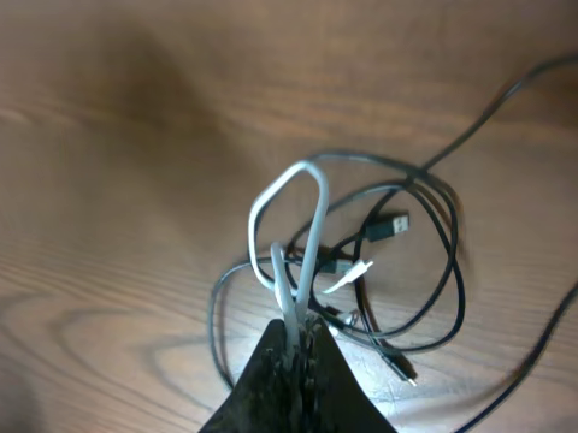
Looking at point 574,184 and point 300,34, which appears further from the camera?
point 300,34

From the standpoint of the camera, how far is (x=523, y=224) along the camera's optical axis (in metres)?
0.287

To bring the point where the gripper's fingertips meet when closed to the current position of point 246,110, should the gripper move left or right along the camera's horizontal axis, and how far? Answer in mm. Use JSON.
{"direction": "left", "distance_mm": 38}

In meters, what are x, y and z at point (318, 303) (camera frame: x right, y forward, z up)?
(0.025, 0.328, -0.073)

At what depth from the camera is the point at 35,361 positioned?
1.338 feet

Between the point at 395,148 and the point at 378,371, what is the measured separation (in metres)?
0.179

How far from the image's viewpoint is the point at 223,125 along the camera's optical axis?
361mm

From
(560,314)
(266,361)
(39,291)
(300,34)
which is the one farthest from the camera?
(39,291)

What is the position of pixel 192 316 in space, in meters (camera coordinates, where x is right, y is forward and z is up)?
(-0.089, 0.359, -0.092)

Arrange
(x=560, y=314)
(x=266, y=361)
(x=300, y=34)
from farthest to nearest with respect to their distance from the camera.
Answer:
(x=300, y=34) > (x=560, y=314) > (x=266, y=361)

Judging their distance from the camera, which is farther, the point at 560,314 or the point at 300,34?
the point at 300,34

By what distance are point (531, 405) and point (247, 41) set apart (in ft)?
1.229

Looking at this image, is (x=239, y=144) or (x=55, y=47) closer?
(x=239, y=144)

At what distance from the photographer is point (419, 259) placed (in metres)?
0.306

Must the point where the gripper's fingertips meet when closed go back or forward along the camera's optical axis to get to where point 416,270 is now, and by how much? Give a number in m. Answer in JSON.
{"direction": "forward", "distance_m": 0.212}

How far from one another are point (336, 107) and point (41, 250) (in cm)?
34.1

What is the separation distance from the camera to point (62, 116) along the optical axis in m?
0.415

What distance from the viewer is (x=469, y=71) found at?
304 millimetres

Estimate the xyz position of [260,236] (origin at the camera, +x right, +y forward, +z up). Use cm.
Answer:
(-2.5, 34.4, -1.7)

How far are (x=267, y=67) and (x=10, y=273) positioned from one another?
356 mm

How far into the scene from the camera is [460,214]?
300mm

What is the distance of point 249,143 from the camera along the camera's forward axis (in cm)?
35.2

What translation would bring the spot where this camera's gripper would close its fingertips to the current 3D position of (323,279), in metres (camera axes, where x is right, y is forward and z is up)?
(0.029, 0.232, -0.018)

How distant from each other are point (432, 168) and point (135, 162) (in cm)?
27.7

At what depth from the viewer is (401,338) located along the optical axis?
30.7cm

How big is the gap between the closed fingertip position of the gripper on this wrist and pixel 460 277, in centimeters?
24.2

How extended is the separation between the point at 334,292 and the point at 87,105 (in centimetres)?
31.9
